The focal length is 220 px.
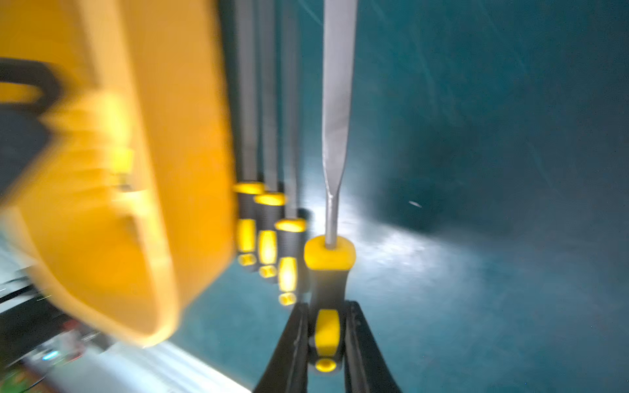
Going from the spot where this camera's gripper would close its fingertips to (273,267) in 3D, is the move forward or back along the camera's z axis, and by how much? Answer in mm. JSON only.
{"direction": "forward", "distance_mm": 57}

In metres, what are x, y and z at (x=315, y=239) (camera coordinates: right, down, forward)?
(0.000, 0.016, 0.087)

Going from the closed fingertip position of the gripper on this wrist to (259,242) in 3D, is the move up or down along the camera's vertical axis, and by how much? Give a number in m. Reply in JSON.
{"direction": "up", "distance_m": 0.020}

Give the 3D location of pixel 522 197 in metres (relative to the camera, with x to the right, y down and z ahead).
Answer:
(0.100, 0.001, 0.106)

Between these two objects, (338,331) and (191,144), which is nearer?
(338,331)

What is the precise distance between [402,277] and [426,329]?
0.04 m

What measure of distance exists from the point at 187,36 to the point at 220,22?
0.04 meters

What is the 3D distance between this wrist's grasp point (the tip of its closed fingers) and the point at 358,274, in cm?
5.8

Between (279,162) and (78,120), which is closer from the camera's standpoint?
(279,162)

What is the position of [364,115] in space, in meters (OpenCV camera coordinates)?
(0.028, -0.041, 0.123)

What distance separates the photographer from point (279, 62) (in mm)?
132

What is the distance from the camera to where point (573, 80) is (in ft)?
0.30

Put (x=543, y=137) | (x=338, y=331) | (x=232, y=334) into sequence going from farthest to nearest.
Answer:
(x=232, y=334), (x=543, y=137), (x=338, y=331)

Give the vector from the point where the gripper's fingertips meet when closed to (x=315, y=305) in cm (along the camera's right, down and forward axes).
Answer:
(0.0, -1.3, -1.4)

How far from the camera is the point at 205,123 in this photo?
12.4cm

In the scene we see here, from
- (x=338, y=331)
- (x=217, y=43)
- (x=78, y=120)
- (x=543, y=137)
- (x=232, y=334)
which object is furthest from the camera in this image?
(x=232, y=334)

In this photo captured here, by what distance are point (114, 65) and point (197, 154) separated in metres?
0.04

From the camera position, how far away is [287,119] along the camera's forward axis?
0.14 meters

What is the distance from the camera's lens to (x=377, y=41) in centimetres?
11.3

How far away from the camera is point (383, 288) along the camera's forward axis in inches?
5.60

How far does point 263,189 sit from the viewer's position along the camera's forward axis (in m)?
0.15

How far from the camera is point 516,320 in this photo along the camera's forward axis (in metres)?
0.12

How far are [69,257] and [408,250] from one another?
24.7 cm

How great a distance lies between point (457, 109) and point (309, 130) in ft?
0.25

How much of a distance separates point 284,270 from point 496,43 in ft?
0.52

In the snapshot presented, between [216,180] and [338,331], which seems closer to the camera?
[338,331]

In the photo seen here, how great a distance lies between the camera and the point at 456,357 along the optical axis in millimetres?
136
